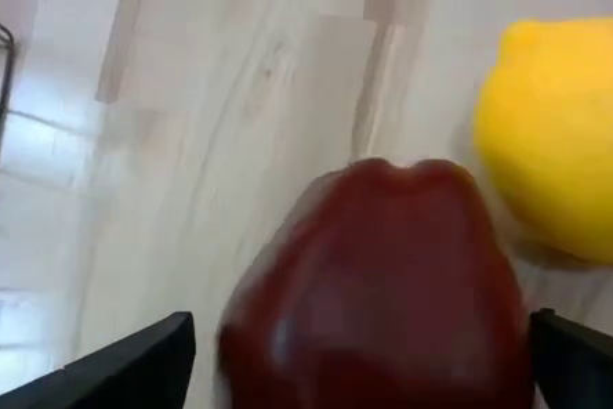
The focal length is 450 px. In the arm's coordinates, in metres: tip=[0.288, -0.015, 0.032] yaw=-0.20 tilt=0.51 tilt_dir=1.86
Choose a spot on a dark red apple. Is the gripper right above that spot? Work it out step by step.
Dark red apple: pixel (376, 325)
Going straight down, the gripper lands at: (364, 331)
Offset right in the picture: about 0.006 m
Offset up in the picture: about 0.002 m
Picture right, in the arm's axes = (cos(yaw), sin(yaw)) = (cos(-0.20), sin(-0.20)) = (0.980, -0.199)
Picture up, in the arm's axes = (-sin(yaw), cos(yaw)) = (0.199, 0.980)
Move = offset right * picture right + offset up * picture up = 0.006 * (0.980, -0.199) + 0.002 * (0.199, 0.980) = (0.006, 0.001) m
New position = tip + move = (0.288, -0.015) + (0.006, 0.001) = (0.294, -0.014) m
Length of the move = sqrt(0.006^2 + 0.001^2) = 0.006 m
Lined up (within 0.02 m)? 0.006 < 0.02, so yes
